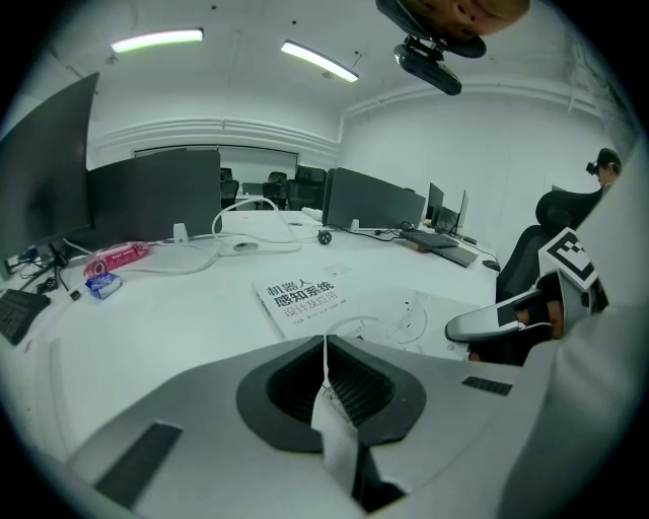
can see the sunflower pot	NO
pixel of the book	(305, 297)
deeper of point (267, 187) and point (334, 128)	point (334, 128)
